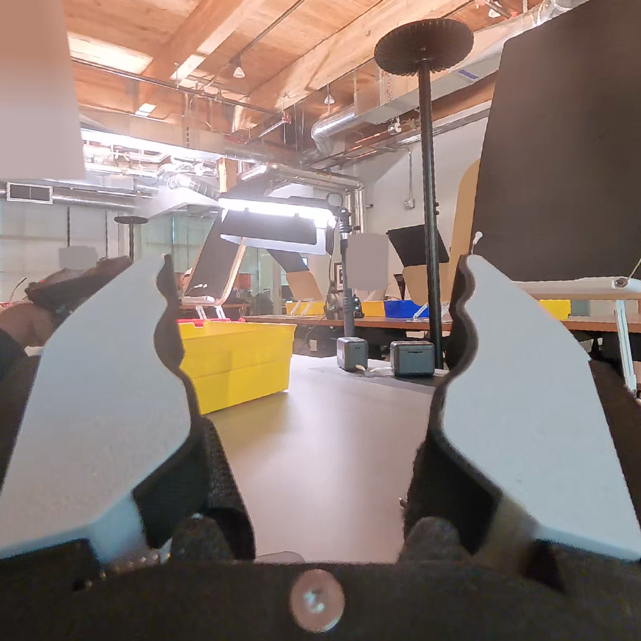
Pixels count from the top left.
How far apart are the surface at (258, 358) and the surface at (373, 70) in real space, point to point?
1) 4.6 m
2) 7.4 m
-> 1
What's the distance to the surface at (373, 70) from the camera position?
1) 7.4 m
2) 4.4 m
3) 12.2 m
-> 2
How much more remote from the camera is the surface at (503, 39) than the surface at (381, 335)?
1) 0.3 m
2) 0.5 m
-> 2
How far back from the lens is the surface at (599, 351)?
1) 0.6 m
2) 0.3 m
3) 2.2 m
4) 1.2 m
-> 3
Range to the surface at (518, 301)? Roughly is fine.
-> 0.1 m
